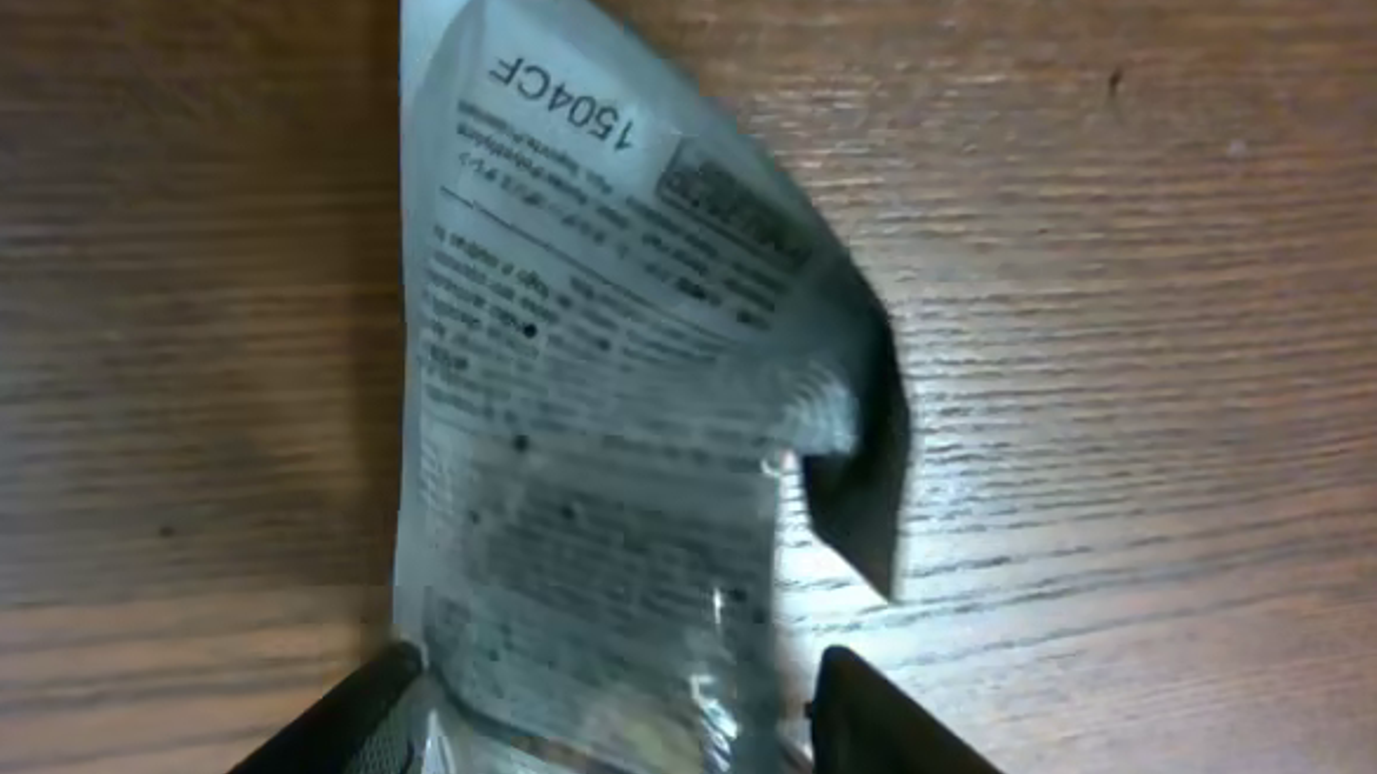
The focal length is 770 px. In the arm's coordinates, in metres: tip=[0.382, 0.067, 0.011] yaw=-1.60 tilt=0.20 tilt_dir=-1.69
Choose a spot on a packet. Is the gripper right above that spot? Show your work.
Packet: at (603, 431)
Going straight down, the gripper lands at: (591, 594)
Offset right in the image ≈ 0.000 m
Offset up in the image ≈ 0.033 m
Image right, in the arm's axes = (cos(yaw), sin(yaw)) = (cos(-1.60), sin(-1.60)) = (-0.029, -1.000)
Image up, in the arm's axes = (-sin(yaw), cos(yaw)) = (1.000, -0.029)
Move = offset right * image right + offset up * image up = 0.000 * (-0.029, -1.000) + 0.033 * (1.000, -0.029) = (0.033, -0.001) m
Goal = tip + move = (0.382, 0.067) + (0.033, -0.001) = (0.415, 0.066) m
Length of the move = sqrt(0.033^2 + (-0.001)^2) = 0.033 m
Lined up (within 0.02 m)? 0.033 >= 0.02, so no
